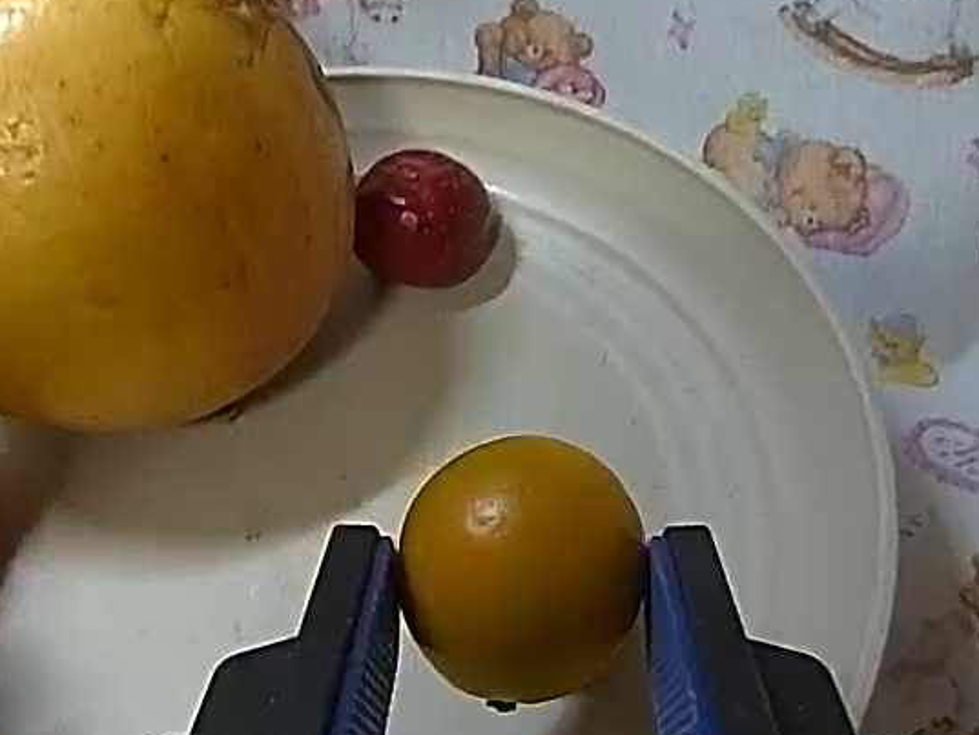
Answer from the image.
1. To centre the plate at <815, 391> in the shot, which way should the camera pan, left or right?
right
2. After turning this image 90 degrees to the right, is the plate at <815, 391> in the top or bottom half?
bottom
